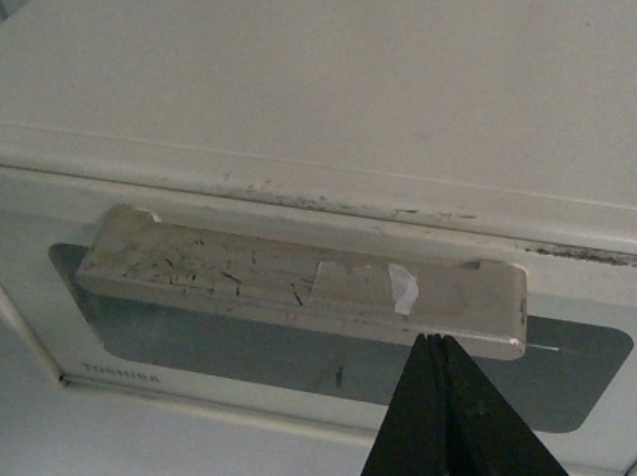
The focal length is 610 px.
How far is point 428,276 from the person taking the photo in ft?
0.584

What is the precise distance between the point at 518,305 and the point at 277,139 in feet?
0.297

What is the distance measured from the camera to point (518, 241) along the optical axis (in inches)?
6.89

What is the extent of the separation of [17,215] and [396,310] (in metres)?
0.140

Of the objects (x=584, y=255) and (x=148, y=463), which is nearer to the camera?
(x=584, y=255)

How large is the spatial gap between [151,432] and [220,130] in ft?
0.694

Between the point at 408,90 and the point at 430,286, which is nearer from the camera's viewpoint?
the point at 430,286

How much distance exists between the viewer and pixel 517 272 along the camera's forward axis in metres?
0.178

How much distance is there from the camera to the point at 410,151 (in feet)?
0.626

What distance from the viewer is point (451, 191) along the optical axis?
0.587ft

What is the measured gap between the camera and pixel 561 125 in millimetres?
199

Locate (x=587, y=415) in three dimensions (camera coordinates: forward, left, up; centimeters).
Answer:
(24.7, -11.2, -7.4)

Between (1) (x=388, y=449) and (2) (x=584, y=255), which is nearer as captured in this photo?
(1) (x=388, y=449)

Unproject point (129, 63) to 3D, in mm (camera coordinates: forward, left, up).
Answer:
(228, 70, 65)

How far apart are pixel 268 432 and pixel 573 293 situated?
0.695ft

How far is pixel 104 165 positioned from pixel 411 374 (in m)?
0.137

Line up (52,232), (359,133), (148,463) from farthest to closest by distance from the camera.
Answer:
(148,463), (52,232), (359,133)

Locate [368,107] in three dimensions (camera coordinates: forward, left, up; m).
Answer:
(0.207, -0.018, 0.045)

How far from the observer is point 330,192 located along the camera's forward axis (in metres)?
0.180

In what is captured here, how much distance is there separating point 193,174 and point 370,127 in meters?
0.059

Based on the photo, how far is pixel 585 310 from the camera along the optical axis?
0.635 feet

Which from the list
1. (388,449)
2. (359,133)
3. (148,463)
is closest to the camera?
(388,449)

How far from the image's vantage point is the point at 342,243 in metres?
0.184
